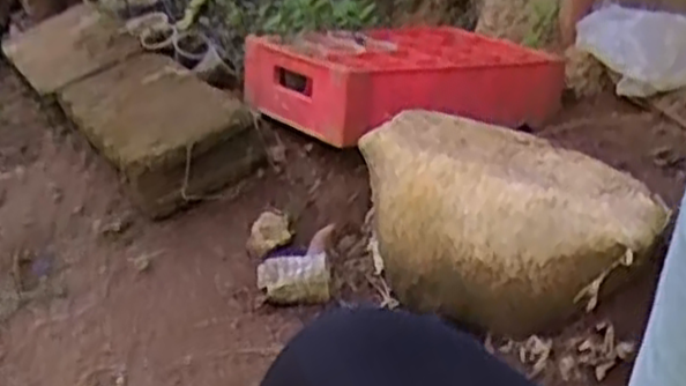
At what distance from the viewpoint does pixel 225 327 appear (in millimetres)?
1102

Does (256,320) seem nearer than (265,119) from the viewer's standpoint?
Yes

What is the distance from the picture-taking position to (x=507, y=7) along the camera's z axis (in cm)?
173.0

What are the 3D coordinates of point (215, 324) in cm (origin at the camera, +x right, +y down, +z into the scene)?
(-15.9, 16.3, 110.8)

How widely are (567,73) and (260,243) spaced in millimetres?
635

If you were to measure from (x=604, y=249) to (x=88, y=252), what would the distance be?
712mm

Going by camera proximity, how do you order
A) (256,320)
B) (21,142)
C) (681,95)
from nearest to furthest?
(256,320) < (681,95) < (21,142)

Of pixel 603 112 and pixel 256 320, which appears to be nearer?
pixel 256 320

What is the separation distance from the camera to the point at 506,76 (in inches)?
56.05

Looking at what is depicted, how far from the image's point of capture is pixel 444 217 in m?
1.019

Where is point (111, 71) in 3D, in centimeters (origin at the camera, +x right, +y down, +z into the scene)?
(-37.3, -19.6, 143.1)

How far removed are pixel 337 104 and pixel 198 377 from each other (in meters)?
0.437

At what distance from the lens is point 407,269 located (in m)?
1.063

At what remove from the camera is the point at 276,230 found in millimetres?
1241

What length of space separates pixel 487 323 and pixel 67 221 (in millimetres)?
692

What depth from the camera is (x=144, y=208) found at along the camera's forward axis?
1290 mm

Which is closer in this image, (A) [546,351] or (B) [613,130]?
(A) [546,351]

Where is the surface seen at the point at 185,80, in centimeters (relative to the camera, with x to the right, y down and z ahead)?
(-24.8, -17.7, 139.9)

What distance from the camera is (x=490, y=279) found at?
3.284 ft

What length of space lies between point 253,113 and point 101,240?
0.292 metres

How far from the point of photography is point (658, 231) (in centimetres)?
99.5

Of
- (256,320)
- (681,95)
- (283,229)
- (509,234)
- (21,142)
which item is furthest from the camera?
(21,142)

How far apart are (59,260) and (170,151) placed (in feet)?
0.737
